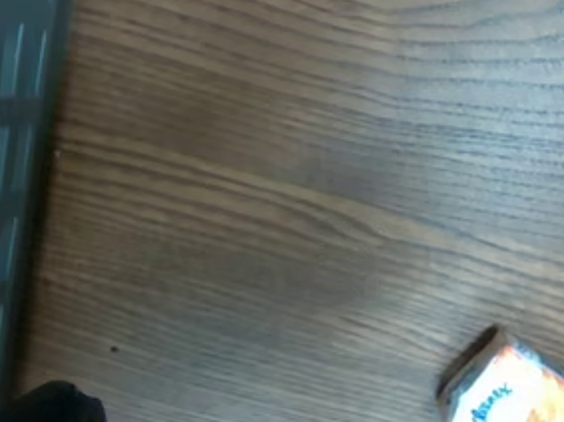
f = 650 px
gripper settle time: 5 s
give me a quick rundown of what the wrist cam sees The view is mostly a brown wood-grain surface with a large clear area in the middle. A dark ribbed plastic item runs along the left edge, and a small white and orange pack with blue lettering is partly cut off at the bottom right. A black shape, probably part of the gripper, pokes in at the bottom left.
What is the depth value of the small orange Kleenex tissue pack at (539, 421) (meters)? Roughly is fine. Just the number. 0.28
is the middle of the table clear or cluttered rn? It's clear, just bare wood grain.
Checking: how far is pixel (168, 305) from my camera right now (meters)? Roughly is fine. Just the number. 0.32
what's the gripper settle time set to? 5 s
